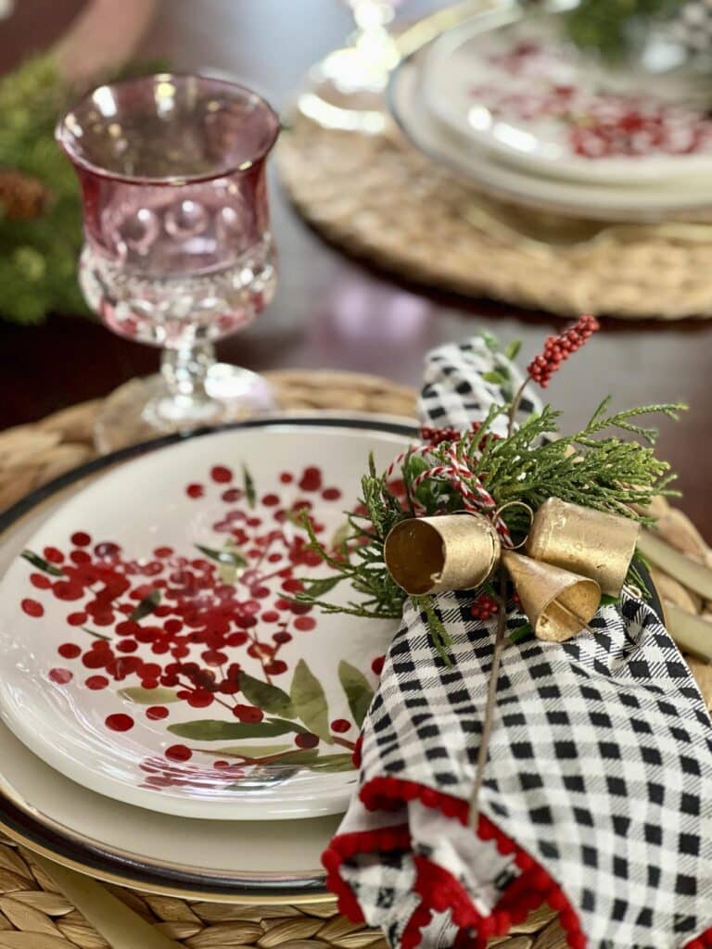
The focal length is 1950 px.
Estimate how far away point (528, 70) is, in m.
1.090
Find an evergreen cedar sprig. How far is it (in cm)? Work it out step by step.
Position in the image: (505, 479)
Edge pixels: (298, 596), (681, 408)
Apparent span = √((681 - 298)² + (596 - 408)²) = 427 px
Physical span ≈ 15.2 cm
Distance = focal length × physical span / apparent span = 1950 × 15.2 / 427 = 69.4 cm
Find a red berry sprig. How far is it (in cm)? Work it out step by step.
Position in the image: (561, 349)
Edge pixels: (529, 378), (594, 317)
Apparent span = √((594 - 529)² + (378 - 317)²) = 89 px
Physical span ≈ 3.1 cm
Distance = focal length × physical span / apparent span = 1950 × 3.1 / 89 = 67.9 cm
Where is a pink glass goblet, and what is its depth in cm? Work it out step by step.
Position in the image: (175, 240)
Edge pixels: (167, 75), (184, 428)
Apparent span = √((184 - 167)² + (428 - 75)²) = 353 px
Physical span ≈ 15.9 cm
Distance = focal length × physical span / apparent span = 1950 × 15.9 / 353 = 87.8 cm
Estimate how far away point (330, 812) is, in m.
0.644
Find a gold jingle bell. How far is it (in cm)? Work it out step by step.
Position in the image: (441, 552)
Edge pixels: (385, 560), (500, 545)
Apparent span = √((500 - 385)² + (560 - 545)²) = 116 px
Physical span ≈ 3.9 cm
Distance = focal length × physical span / apparent span = 1950 × 3.9 / 116 = 65.6 cm
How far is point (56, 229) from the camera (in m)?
1.000
